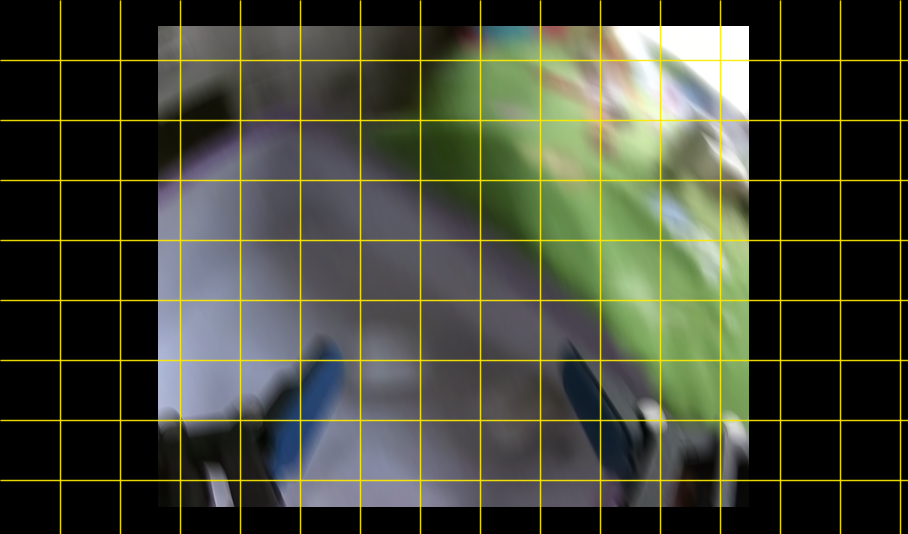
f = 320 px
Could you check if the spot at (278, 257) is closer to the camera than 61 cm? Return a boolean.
True
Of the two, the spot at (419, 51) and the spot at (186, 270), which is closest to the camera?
The spot at (186, 270)
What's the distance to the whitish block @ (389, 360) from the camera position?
Approx. 22.6 cm
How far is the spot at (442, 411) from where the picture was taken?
Approx. 20.7 cm
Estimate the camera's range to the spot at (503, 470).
Approx. 18.6 cm
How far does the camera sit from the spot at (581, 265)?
Approx. 16.0 cm
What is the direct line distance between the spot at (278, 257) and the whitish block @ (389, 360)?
Approx. 13.7 cm
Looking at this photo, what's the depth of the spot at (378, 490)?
Approx. 16.7 cm
